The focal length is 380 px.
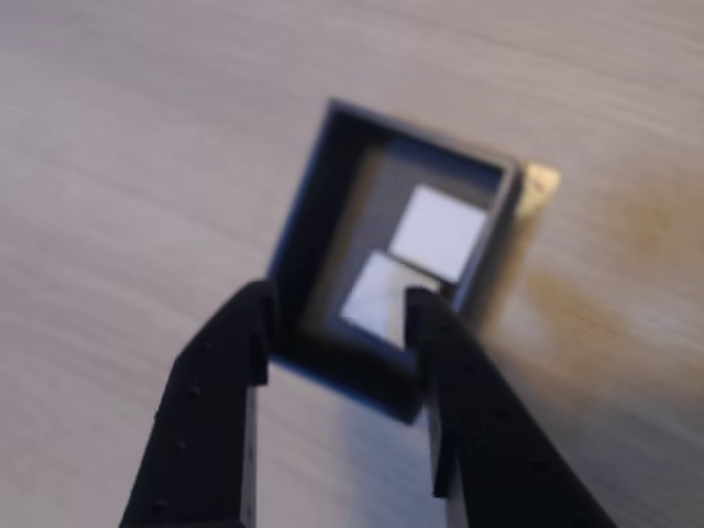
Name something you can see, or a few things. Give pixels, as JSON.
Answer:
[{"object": "box", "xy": [309, 235]}]

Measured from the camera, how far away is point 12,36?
0.511 feet
